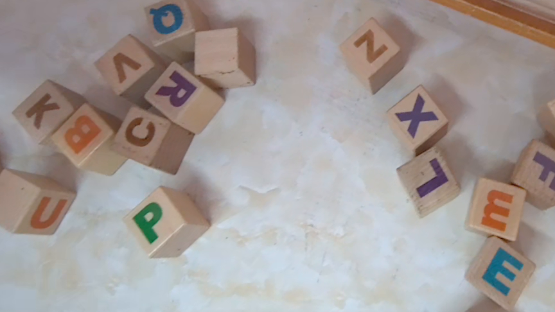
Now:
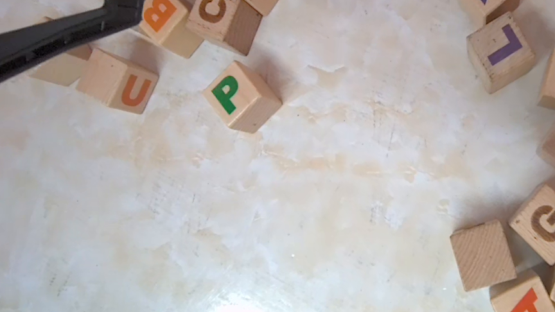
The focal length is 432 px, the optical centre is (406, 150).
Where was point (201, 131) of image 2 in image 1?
[119, 254]
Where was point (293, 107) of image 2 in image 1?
[221, 229]
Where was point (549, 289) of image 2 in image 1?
out of view
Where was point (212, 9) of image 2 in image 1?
[140, 133]
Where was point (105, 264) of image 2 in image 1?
out of view
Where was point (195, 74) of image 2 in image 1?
[117, 192]
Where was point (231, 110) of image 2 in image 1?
[153, 239]
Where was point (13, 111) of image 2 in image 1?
out of view
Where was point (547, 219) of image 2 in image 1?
out of view
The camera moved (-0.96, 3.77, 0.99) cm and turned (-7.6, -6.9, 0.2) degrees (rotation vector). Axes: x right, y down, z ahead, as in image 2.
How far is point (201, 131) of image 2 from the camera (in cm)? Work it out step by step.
In image 1: (119, 254)
Lens distortion: small, but non-square pixels can throw off triangulation
Depth: about 30.2 cm
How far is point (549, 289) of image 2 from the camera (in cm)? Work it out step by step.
In image 1: out of view, so can't triangulate
Depth: about 23.4 cm
